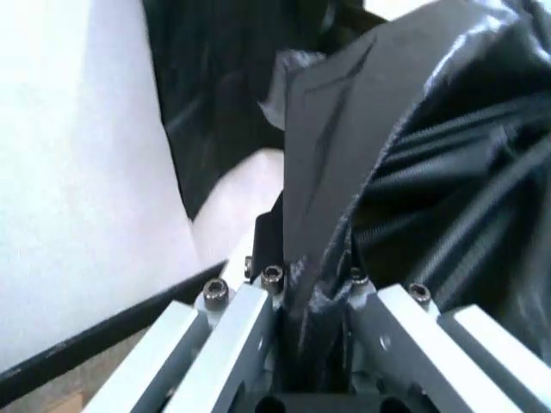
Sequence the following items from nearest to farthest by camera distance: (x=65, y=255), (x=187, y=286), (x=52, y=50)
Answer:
1. (x=52, y=50)
2. (x=65, y=255)
3. (x=187, y=286)

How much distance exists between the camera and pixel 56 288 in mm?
410

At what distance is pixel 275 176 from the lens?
0.518 meters

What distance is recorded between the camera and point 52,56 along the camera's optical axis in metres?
0.295

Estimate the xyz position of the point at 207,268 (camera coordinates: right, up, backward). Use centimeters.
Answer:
(-13.0, -8.9, -54.4)

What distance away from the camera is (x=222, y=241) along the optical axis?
1.737 feet

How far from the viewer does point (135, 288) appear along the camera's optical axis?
1.570ft

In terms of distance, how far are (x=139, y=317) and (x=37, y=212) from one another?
0.225 m

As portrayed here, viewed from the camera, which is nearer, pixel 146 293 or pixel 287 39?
pixel 287 39

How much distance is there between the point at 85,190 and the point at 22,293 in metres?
0.153

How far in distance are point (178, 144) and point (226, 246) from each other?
0.192 meters

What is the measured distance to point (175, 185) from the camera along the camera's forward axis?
0.431m

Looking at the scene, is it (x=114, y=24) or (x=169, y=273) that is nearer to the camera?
(x=114, y=24)

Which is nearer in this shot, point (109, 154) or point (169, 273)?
point (109, 154)

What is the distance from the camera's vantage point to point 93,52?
12.39 inches

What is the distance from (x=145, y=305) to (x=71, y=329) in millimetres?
113

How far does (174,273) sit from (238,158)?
7.85 inches

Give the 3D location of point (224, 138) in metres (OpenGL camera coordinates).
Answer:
(-0.077, 0.080, -0.430)

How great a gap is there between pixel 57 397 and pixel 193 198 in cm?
34.8

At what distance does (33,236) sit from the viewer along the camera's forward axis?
14.14 inches

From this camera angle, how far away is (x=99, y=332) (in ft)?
1.587

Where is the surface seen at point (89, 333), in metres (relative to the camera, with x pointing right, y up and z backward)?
(-0.319, -0.162, -0.476)

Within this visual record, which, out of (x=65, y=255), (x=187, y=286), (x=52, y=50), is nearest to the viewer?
(x=52, y=50)
